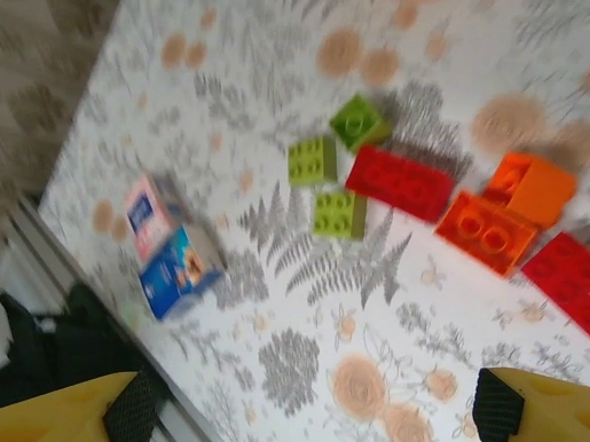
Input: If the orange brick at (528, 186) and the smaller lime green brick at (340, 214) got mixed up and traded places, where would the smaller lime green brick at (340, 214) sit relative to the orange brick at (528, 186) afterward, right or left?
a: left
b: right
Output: b
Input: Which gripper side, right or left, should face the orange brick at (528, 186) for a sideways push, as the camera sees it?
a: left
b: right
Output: b
